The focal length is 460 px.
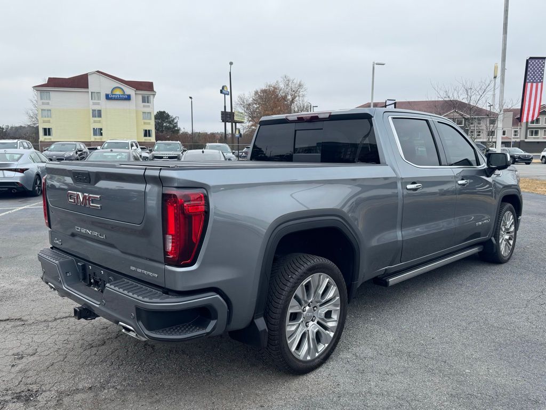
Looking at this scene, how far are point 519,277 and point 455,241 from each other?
51.6 inches

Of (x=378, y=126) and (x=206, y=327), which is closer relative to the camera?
(x=206, y=327)

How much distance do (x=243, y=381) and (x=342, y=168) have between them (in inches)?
66.6

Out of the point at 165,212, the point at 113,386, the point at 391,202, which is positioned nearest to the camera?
the point at 165,212

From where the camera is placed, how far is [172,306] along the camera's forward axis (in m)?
2.48

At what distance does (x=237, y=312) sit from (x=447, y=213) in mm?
2750

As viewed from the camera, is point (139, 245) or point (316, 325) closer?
point (139, 245)

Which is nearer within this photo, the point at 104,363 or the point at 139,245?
the point at 139,245

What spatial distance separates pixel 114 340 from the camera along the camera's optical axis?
375 cm

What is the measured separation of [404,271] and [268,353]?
5.92 feet

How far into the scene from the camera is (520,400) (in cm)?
288

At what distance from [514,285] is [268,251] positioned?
3665mm

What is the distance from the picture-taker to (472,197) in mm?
4977

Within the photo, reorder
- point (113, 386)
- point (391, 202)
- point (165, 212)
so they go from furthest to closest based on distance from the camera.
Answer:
point (391, 202), point (113, 386), point (165, 212)

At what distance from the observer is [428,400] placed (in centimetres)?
288

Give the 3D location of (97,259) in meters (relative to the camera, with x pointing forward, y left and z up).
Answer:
(3.05, 1.17, -0.36)

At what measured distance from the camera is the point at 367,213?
362 centimetres

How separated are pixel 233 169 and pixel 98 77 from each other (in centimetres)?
6617

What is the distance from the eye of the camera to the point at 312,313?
3213 millimetres

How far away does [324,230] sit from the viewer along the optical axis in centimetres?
342

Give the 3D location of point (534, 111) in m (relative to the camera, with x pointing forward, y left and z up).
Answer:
(19.30, -11.03, 3.95)

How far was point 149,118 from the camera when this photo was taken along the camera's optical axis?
66312mm

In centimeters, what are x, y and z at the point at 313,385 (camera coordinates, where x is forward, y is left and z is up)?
(307, -27, -121)
